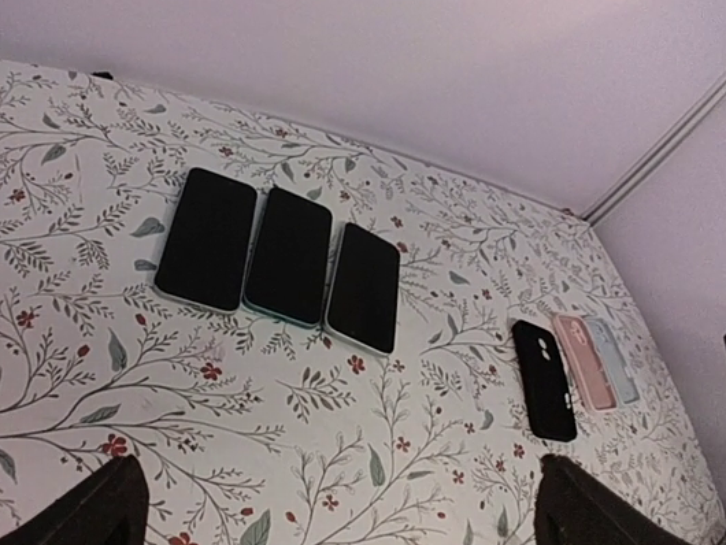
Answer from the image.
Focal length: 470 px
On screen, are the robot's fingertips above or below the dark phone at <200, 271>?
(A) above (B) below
B
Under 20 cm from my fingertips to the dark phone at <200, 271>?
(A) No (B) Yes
A
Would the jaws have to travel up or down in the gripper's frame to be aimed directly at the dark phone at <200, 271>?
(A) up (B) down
B
